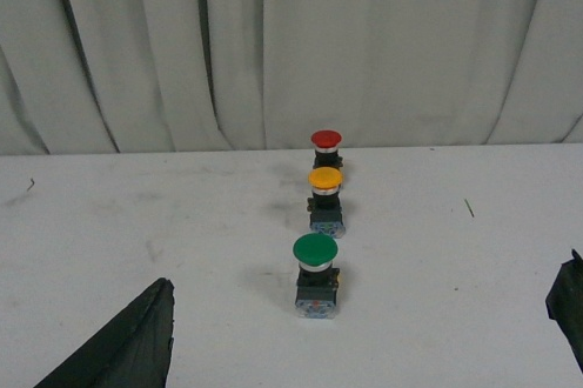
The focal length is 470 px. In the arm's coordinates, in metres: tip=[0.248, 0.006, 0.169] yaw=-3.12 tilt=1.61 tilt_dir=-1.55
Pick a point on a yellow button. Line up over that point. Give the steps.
Yellow button: pixel (324, 178)
Where the gripper would land: below the image
Offset right in the image ≈ 0.003 m
Offset up in the image ≈ 0.356 m
Image right, in the arm's axes = (cos(yaw), sin(yaw)) = (cos(-3.12), sin(-3.12)) = (-1.000, -0.022)
Image up, in the arm's axes = (-sin(yaw), cos(yaw)) = (0.022, -1.000)
Move = offset right × image right + offset up × image up = 0.003 × (-1.000, -0.022) + 0.356 × (0.022, -1.000) = (0.005, -0.356) m
Goal = tip + move = (0.248, 0.006) + (0.005, -0.356) = (0.253, -0.350) m
Length of the move = √(0.005² + (-0.356)²) = 0.356 m
Lined up before the move (within 0.02 m)? 0.356 ≥ 0.02, so no
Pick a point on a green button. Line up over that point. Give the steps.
Green button: pixel (314, 248)
Where the gripper would land: below the image
Offset right in the image ≈ -0.010 m
Offset up in the image ≈ 0.244 m
Image right, in the arm's axes = (cos(yaw), sin(yaw)) = (cos(-3.12), sin(-3.12)) = (-1.000, -0.022)
Image up, in the arm's axes = (-sin(yaw), cos(yaw)) = (0.022, -1.000)
Move = offset right × image right + offset up × image up = -0.010 × (-1.000, -0.022) + 0.244 × (0.022, -1.000) = (0.015, -0.244) m
Goal = tip + move = (0.248, 0.006) + (0.015, -0.244) = (0.263, -0.238) m
Length of the move = √(0.015² + (-0.244)²) = 0.244 m
Lined up before the move (within 0.02 m)? 0.244 ≥ 0.02, so no
